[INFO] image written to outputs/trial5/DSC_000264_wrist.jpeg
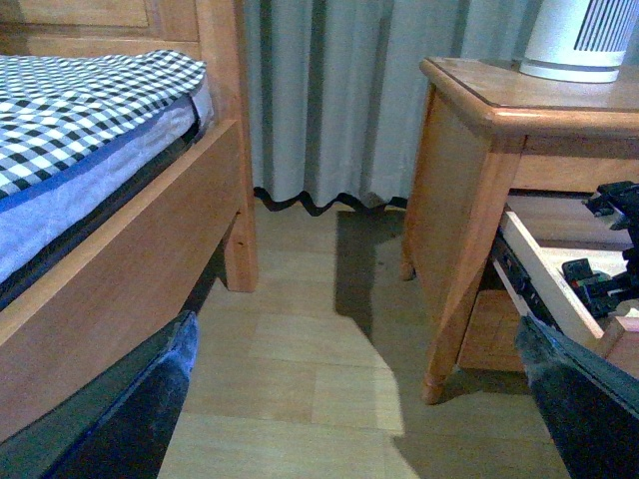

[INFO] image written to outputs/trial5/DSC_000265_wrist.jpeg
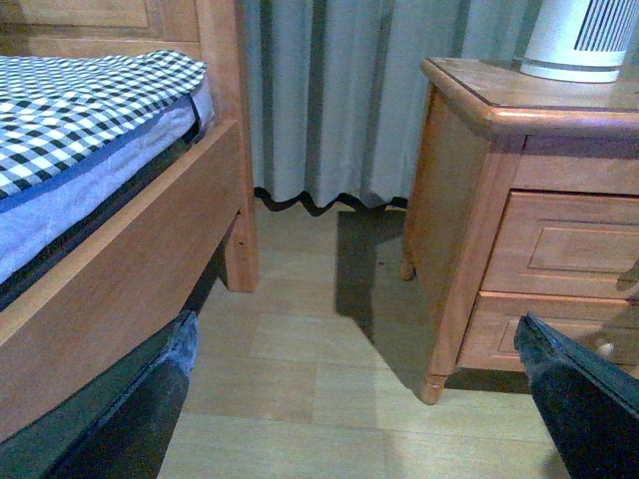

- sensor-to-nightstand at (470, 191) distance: 473 mm
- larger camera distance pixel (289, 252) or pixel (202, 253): pixel (289, 252)
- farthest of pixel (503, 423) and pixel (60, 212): pixel (503, 423)
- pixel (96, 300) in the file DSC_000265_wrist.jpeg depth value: 311 mm
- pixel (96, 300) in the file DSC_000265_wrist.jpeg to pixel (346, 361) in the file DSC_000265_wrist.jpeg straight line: 507 mm
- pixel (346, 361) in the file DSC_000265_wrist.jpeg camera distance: 732 mm
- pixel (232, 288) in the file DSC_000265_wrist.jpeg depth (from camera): 892 mm
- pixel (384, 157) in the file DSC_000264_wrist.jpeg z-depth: 1075 mm
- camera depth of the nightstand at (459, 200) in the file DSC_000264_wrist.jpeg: 516 mm
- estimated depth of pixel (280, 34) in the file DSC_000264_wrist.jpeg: 935 mm
